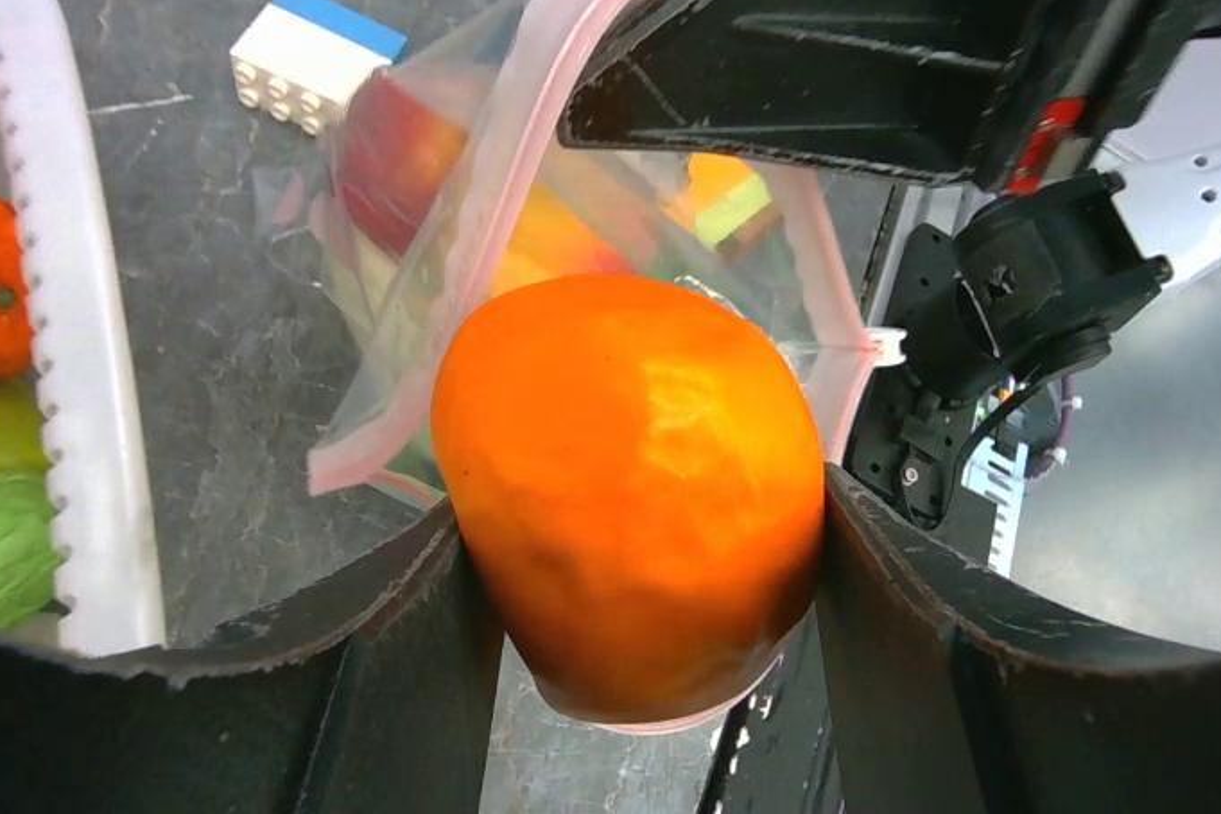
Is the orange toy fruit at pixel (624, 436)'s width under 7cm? yes
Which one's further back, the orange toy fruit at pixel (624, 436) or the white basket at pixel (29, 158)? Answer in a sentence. Of the orange toy fruit at pixel (624, 436) and the white basket at pixel (29, 158), the camera is farther from the white basket.
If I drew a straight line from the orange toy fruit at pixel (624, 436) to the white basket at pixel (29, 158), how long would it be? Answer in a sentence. The Euclidean distance from the orange toy fruit at pixel (624, 436) to the white basket at pixel (29, 158) measures 20.3cm.
